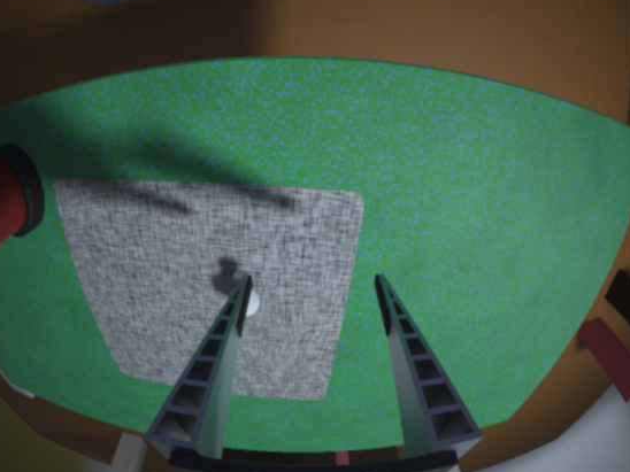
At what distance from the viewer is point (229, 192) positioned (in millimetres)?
204

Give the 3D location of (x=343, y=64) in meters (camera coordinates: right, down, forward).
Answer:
(0.018, -0.105, 0.167)

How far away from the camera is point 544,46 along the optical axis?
2.529 ft

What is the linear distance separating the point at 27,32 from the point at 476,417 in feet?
6.058

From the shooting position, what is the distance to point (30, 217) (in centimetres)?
18.4

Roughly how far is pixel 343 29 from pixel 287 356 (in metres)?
0.905

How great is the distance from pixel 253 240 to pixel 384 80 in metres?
0.145

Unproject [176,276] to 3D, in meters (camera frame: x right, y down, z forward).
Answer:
(-0.116, 0.035, 0.237)

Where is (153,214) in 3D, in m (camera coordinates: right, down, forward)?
(-0.123, -0.016, 0.209)

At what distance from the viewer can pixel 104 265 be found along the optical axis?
0.231m

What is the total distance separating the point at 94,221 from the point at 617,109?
1.899 m

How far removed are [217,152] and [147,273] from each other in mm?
129

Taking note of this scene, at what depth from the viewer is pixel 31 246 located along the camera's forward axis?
8.63 inches

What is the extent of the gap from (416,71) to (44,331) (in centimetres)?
50.7

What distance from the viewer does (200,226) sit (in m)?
0.216

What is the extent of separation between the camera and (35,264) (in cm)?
23.0

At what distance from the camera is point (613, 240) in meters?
0.246

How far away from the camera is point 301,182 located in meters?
0.203
